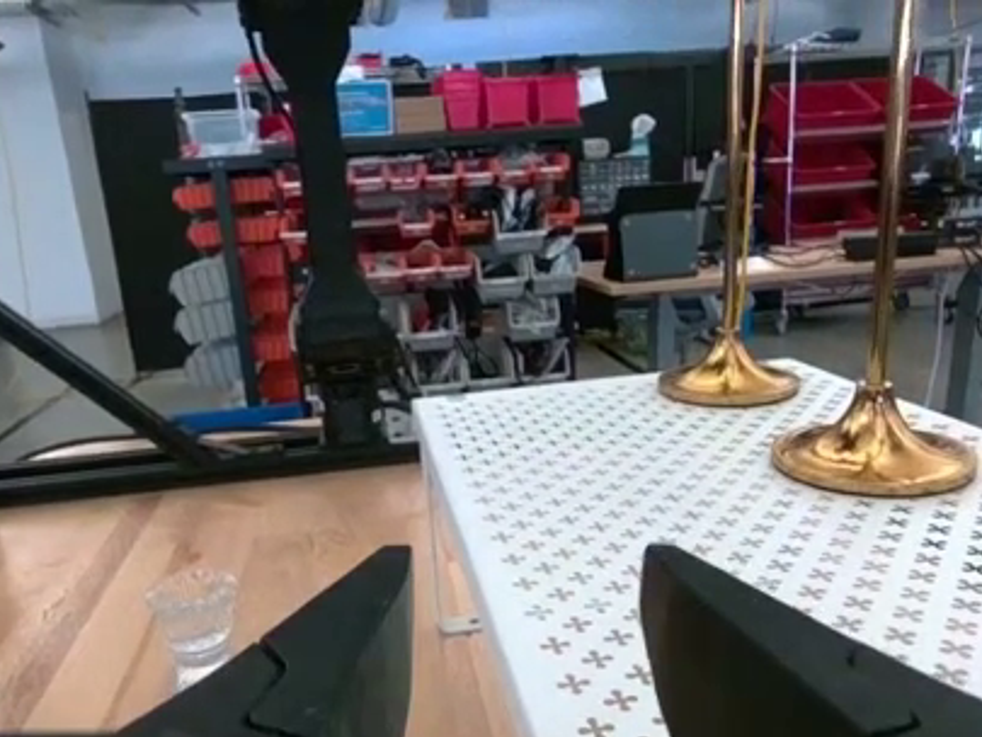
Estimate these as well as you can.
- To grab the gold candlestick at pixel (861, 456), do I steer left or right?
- right
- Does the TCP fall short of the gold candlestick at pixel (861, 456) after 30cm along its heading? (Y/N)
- N
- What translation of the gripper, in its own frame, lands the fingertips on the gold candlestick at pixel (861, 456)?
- right: 13.2cm, down: 4.4cm, forward: 15.3cm
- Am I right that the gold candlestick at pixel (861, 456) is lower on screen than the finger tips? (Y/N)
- N
